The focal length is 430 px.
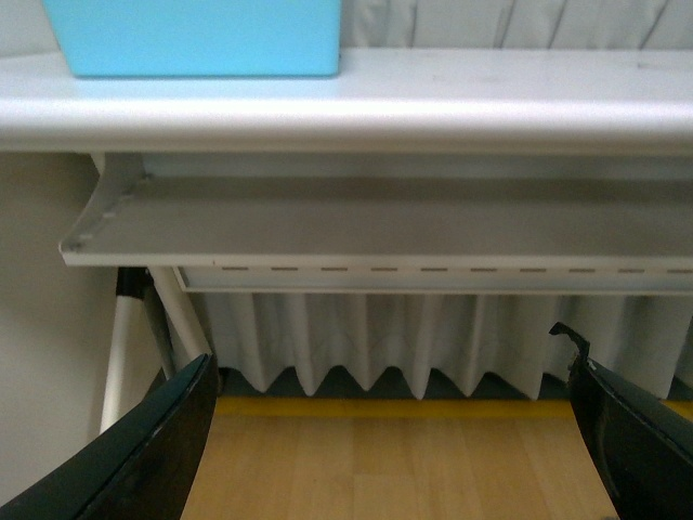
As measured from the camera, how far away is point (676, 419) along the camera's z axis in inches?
2.96

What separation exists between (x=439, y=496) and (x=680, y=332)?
54.4 cm

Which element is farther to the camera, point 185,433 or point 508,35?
point 508,35

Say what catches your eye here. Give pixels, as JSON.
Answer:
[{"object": "metal rail", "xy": [378, 233]}, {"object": "slanted table leg", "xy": [162, 314]}]

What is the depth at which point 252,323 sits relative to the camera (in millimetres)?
823

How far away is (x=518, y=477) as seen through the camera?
0.769 metres

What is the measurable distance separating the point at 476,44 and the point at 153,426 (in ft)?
2.045

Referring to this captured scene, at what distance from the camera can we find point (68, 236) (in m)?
0.499

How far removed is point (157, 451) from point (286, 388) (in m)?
0.853

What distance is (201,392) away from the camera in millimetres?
89

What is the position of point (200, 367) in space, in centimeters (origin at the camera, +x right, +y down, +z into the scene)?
(-3.0, 2.1, 9.0)

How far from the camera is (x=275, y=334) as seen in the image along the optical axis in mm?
879

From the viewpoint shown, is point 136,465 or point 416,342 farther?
point 416,342

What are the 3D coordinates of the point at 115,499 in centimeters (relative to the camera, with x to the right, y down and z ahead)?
(-3.4, 3.5, 6.3)

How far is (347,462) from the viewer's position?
794 mm

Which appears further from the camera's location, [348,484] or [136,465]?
[348,484]

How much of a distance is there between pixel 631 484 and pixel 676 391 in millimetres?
956

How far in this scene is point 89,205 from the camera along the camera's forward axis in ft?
1.763
